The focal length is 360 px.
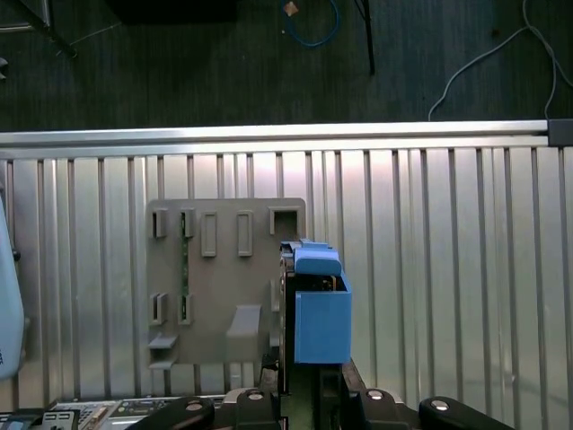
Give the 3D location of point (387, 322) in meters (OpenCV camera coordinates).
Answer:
(0.137, 0.146, 0.478)

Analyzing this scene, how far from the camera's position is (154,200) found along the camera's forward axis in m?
0.463

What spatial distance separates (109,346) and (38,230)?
0.179 m

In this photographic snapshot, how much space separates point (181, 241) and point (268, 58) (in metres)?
1.058

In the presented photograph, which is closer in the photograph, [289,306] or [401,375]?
[289,306]

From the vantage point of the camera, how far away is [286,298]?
0.405 ft

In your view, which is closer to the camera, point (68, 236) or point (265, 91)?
point (68, 236)

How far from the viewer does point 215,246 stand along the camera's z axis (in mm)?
458

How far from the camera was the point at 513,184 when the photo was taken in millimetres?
491

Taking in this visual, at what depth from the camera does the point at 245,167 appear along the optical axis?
0.477m

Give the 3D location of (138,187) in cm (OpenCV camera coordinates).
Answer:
(-19.6, -3.7, 47.0)

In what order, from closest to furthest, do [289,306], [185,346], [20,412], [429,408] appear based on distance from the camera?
1. [429,408]
2. [289,306]
3. [20,412]
4. [185,346]

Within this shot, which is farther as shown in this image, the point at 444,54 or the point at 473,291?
the point at 444,54

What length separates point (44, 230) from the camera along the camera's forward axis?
0.464 metres

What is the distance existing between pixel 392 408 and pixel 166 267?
0.405 m

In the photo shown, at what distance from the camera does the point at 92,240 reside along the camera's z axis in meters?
0.466

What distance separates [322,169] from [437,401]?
39.6cm

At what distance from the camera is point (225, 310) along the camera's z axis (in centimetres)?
46.2

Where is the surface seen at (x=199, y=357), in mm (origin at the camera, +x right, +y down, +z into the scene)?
(-113, 186, 460)

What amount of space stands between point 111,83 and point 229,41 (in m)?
0.456

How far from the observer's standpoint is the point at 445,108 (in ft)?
4.380

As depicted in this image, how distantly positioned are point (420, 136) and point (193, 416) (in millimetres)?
478

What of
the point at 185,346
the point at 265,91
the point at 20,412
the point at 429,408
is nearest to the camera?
the point at 429,408
